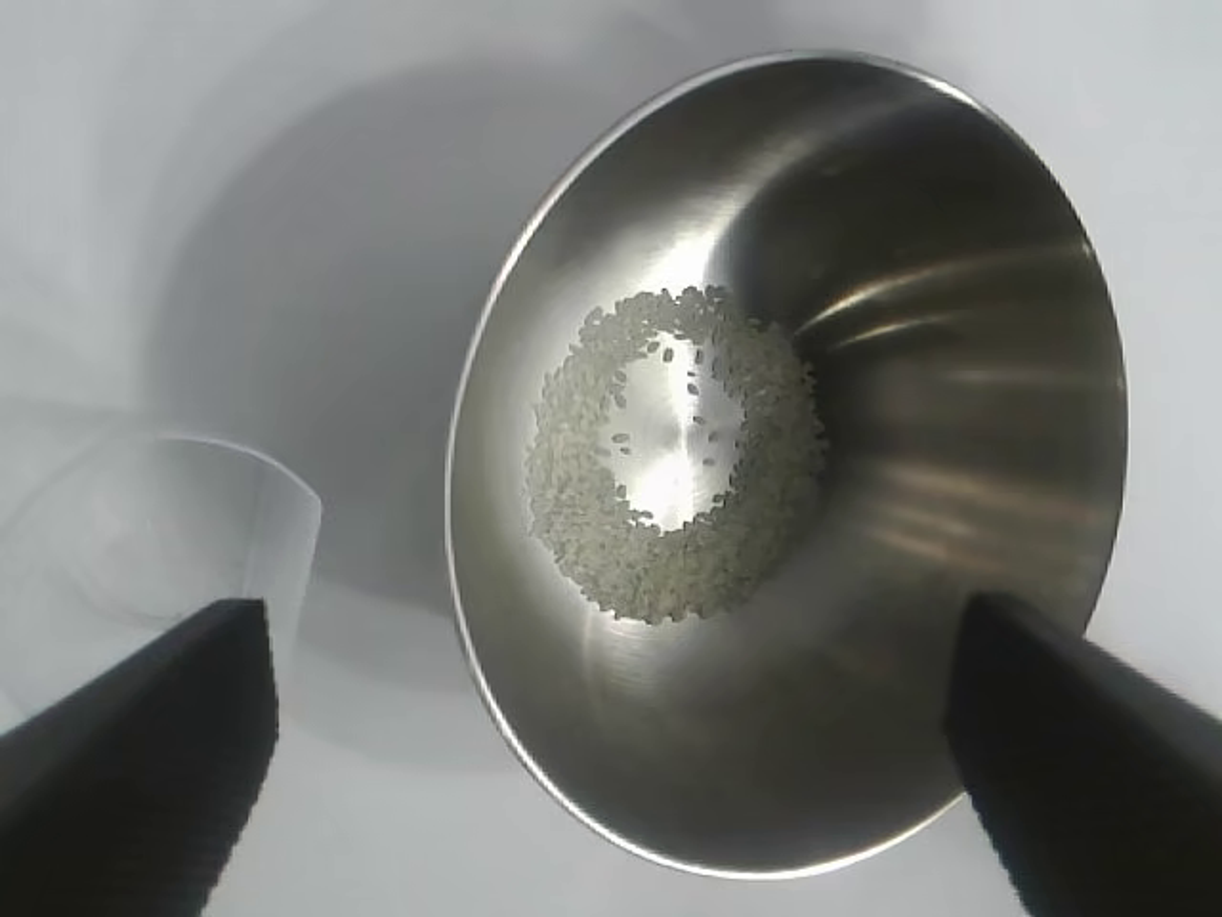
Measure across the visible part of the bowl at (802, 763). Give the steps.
Real size ≈ 21.1 cm
Opposite edges: (761, 876), (812, 56)
Size in pixels = √((812 − 761)² + (876 − 56)²) = 822 px
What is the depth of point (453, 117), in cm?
31.2
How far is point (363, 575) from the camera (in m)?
0.314
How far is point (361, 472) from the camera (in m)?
0.311
